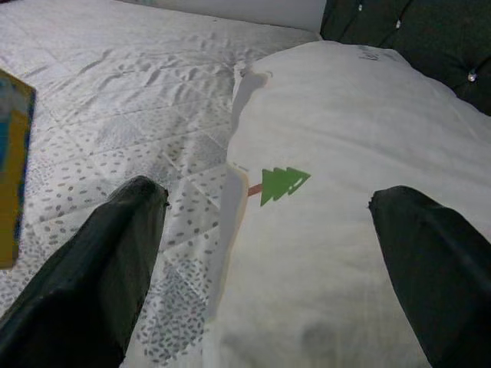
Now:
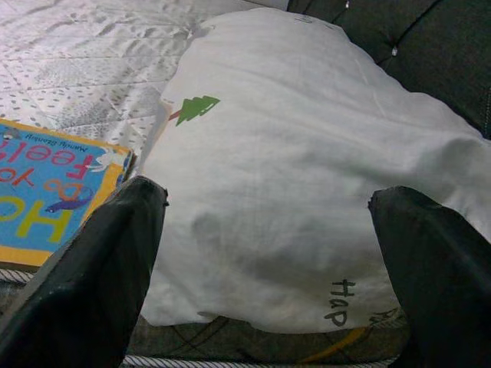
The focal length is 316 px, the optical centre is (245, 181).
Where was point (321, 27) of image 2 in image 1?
[391, 64]
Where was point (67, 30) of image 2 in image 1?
[117, 84]
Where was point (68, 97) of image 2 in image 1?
[128, 159]
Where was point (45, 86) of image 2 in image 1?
[105, 149]
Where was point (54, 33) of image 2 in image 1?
[106, 89]
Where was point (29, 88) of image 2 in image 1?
[91, 153]
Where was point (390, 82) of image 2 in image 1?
out of view
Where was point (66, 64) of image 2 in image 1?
[121, 121]
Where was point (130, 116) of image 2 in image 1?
[189, 171]
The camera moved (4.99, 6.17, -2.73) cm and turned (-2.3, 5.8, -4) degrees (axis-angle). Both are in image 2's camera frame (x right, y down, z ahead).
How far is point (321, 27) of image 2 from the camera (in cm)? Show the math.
Same point in image 1: (391, 64)
Lens distortion: small
Without the rotation = (391, 64) rotated by (2.3, -5.8, 4) degrees = (364, 64)
Parallax in x = 364 - 321 = 43 px
Pixels from centre = 364 - 245 = 119 px
Depth = (focal length * move right - pixels from centre * move ahead) / parallax = (316 * 4.99 - 119 * (-2.73)) / 43 = (1576.84 - (-324.87)) / 43 = 1901.71 / 43 = 44.2 cm
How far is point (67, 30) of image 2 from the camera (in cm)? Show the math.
Same point in image 1: (117, 84)
Lens distortion: small
Without the rotation = (117, 84) rotated by (2.3, -5.8, 4) degrees = (84, 54)
Parallax in y = 54 - 30 = 24 px
Pixels from centre = 54 - 181 = -127 px
Depth = (focal length * move down - pixels from centre * move ahead) / parallax = (316 * 6.17 - (-127) * (-2.73)) / 24 = (1949.72 - 346.71) / 24 = 1603.01 / 24 = 66.8 cm
